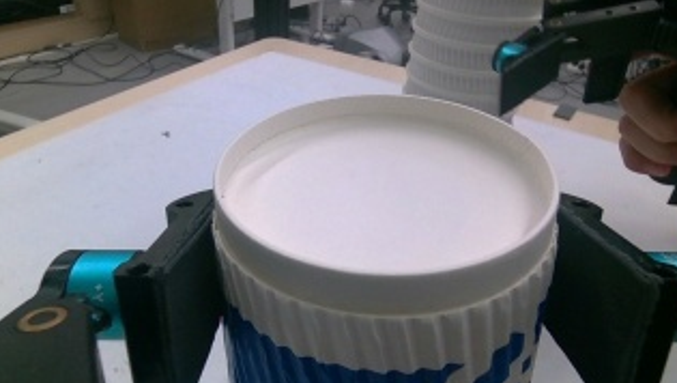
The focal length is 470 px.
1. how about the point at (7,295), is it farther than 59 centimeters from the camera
no
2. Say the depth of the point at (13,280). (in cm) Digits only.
27.3
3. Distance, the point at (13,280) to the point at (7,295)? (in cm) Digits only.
1.2
